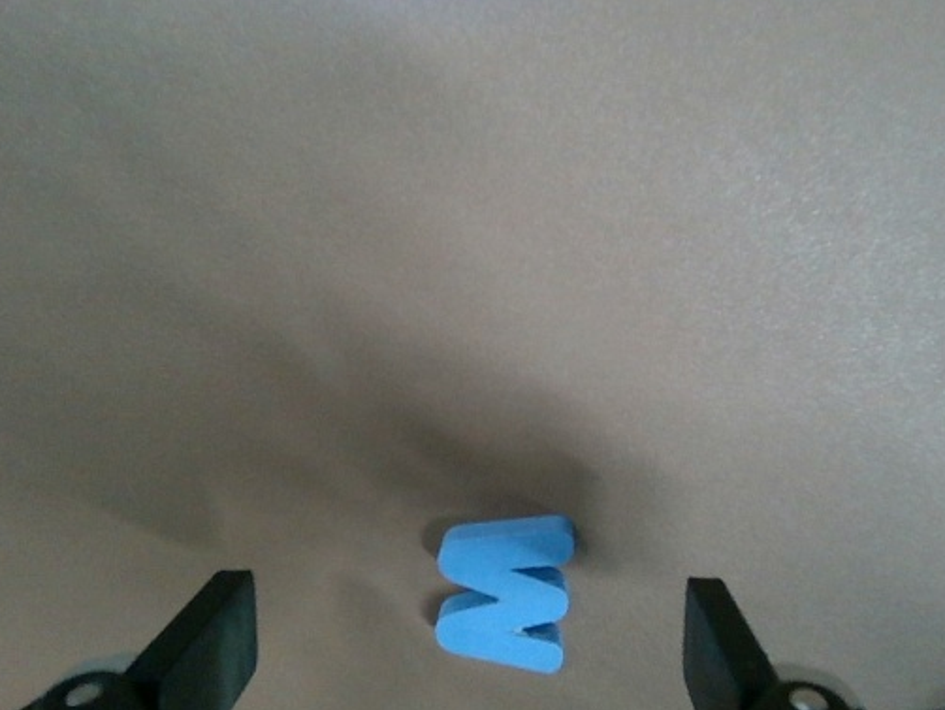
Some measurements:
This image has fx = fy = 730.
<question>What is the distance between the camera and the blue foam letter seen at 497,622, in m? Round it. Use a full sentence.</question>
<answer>From the viewpoint of this photo, the blue foam letter seen at 497,622 is 0.17 meters away.</answer>
